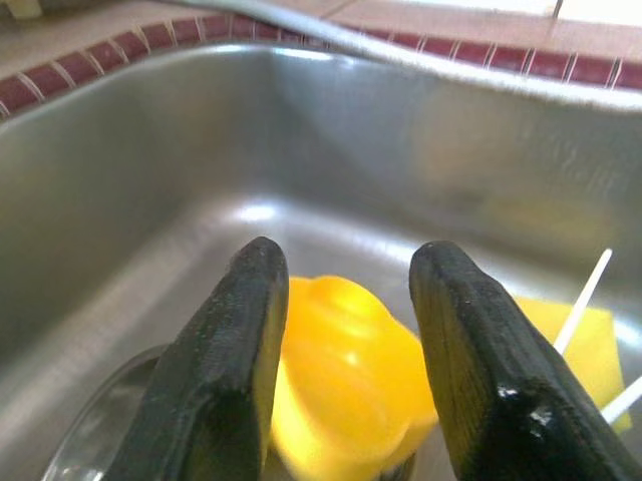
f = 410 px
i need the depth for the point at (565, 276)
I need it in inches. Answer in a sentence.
Along the camera's viewing axis, the point at (565, 276) is 9.8 in out.
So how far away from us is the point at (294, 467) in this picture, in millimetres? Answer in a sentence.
The distance between the lens and the point at (294, 467) is 140 mm.
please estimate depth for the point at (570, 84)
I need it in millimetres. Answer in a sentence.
In camera coordinates, the point at (570, 84) has a depth of 194 mm.
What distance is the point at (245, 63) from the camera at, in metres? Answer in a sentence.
Seen from the camera, the point at (245, 63) lies at a depth of 0.269 m.
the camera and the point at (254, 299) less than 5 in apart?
yep
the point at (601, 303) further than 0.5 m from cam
nope
